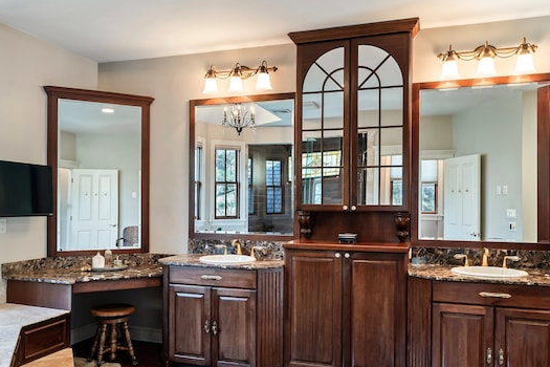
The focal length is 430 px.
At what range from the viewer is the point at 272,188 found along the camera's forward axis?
11.9 feet

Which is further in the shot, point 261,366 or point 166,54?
point 166,54

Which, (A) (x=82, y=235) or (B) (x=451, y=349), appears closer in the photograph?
(B) (x=451, y=349)

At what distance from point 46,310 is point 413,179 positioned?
2.84 metres

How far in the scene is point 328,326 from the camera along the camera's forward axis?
306 centimetres

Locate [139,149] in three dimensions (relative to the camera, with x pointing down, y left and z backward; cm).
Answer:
(-31, 124, -399)

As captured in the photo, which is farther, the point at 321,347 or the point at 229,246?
the point at 229,246

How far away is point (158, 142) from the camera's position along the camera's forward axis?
13.2 feet

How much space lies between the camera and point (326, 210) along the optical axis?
3329mm

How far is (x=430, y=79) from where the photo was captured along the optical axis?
10.8 ft

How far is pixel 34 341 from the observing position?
2.80 m

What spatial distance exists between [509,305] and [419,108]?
153cm

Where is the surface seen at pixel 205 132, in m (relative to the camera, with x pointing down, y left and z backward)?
(-0.45, 0.62, -3.89)

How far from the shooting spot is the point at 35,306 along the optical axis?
3.19m

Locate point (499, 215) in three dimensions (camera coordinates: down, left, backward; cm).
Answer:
(23, -164, -311)

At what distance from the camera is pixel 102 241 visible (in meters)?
3.83

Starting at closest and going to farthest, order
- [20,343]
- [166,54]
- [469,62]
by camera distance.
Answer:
[20,343], [469,62], [166,54]

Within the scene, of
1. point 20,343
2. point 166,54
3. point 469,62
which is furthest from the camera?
point 166,54

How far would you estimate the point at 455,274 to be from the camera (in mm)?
2796

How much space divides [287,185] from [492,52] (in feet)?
5.93

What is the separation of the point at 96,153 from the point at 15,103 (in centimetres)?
72

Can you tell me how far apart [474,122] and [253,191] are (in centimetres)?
182

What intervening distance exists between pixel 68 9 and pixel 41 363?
7.95 ft
